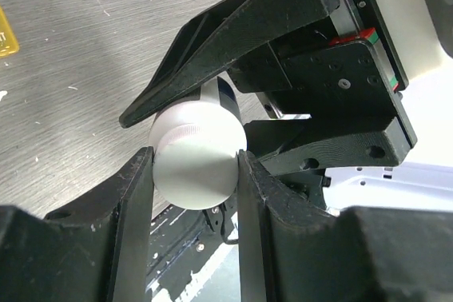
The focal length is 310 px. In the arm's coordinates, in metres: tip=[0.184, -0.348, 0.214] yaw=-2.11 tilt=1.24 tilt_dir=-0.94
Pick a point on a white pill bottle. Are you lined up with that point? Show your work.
White pill bottle: at (196, 135)
Spot straight below the gripper: (29, 163)
Error right in the picture ≈ -0.014 m (measured in the arm's xy plane; from this camera angle, the point appears right of the landing spot)
Error up in the picture ≈ 0.008 m
Picture right, in the arm's axes = (cos(yaw), sin(yaw)) = (cos(-2.11), sin(-2.11)) = (-0.513, -0.858)
Picture up, in the arm's axes = (-sin(yaw), cos(yaw)) = (0.858, -0.513)
Move = error right · picture right + error up · picture up = -0.014 · (-0.513, -0.858) + 0.008 · (0.858, -0.513) = (0.014, 0.008) m
Target = tip + move = (0.184, -0.348) + (0.014, 0.008) = (0.198, -0.340) m
Distance to move = √(0.014² + 0.008²) = 0.016 m
Lined up (within 0.02 m)? 0.016 < 0.02, so yes
